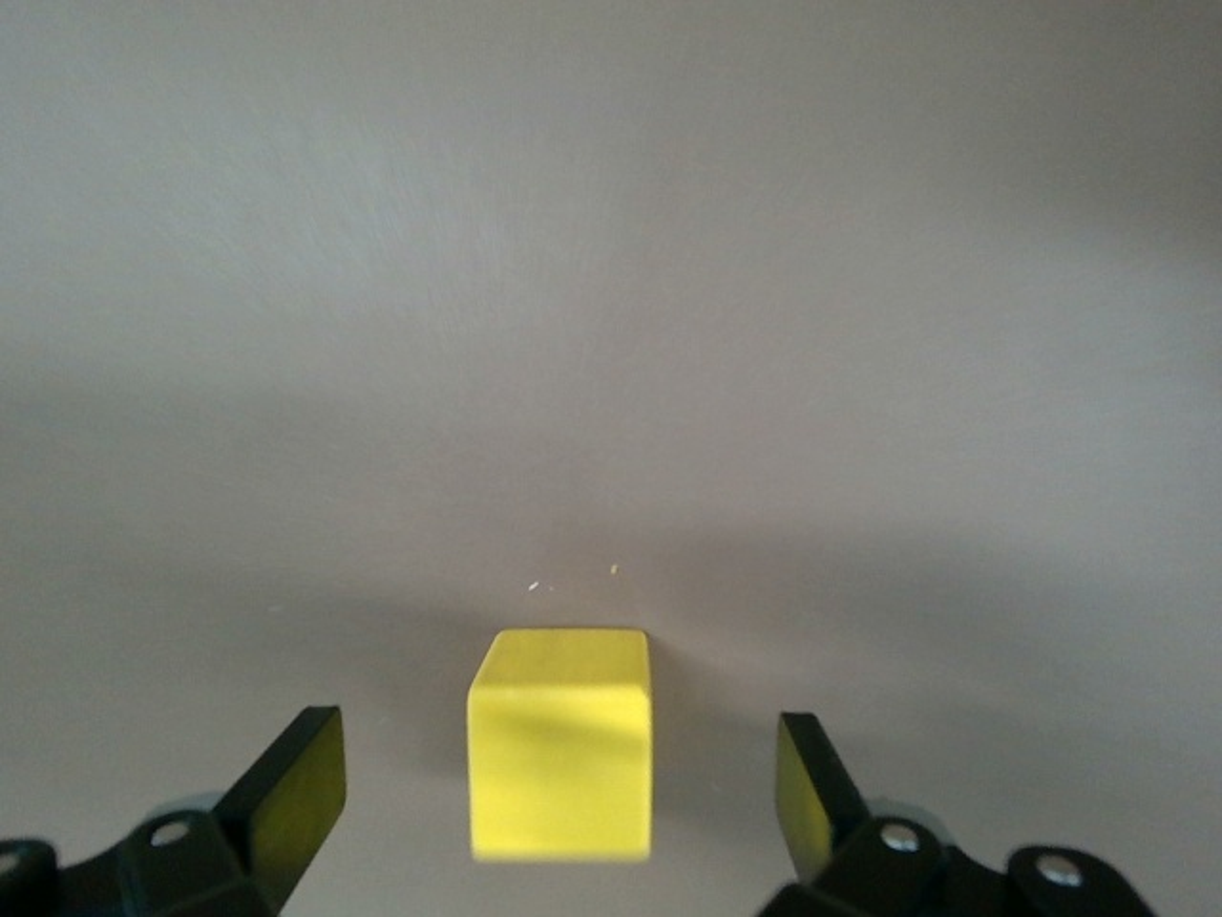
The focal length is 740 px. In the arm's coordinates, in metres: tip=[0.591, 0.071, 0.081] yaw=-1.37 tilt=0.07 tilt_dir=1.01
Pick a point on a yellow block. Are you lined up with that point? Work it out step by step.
Yellow block: pixel (562, 744)
Going straight down, the gripper lands at: (586, 655)
Offset right in the image ≈ -0.005 m
Offset up in the image ≈ -0.019 m
Image right, in the arm's axes = (cos(yaw), sin(yaw)) = (cos(-1.37), sin(-1.37)) = (0.199, -0.980)
Image up, in the arm's axes = (-sin(yaw), cos(yaw)) = (0.980, 0.199)
Move = offset right × image right + offset up × image up = -0.005 × (0.199, -0.980) + (-0.019) × (0.980, 0.199) = (-0.020, 0.001) m
Goal = tip + move = (0.591, 0.071) + (-0.020, 0.001) = (0.571, 0.072) m
Length of the move = √((-0.020)² + 0.001²) = 0.02002 m
Lined up (within 0.02 m)? 0.02002 ≥ 0.02, so no
